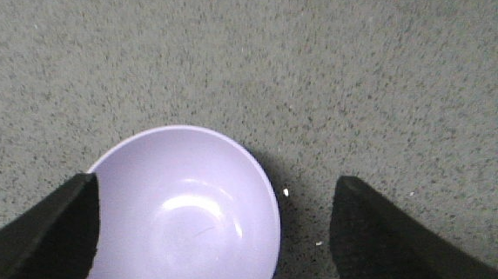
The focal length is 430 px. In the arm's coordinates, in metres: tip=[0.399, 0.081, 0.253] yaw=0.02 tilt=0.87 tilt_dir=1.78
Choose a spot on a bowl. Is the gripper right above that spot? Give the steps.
Bowl: at (184, 252)
Where the gripper would land: (263, 263)
Offset right in the image: about -0.057 m
Offset up in the image: about 0.012 m
Image right, in the arm's axes = (cos(yaw), sin(yaw)) = (cos(0.02), sin(0.02)) = (1.000, 0.020)
Image up, in the arm's axes = (-sin(yaw), cos(yaw)) = (-0.020, 1.000)
Move = offset right * image right + offset up * image up = -0.057 * (1.000, 0.020) + 0.012 * (-0.020, 1.000) = (-0.057, 0.011) m
New position = tip + move = (0.399, 0.081) + (-0.057, 0.011) = (0.342, 0.092) m
Distance to move = sqrt((-0.057)^2 + 0.011^2) = 0.058 m
Lined up (within 0.02 m)? 0.058 >= 0.02, so no
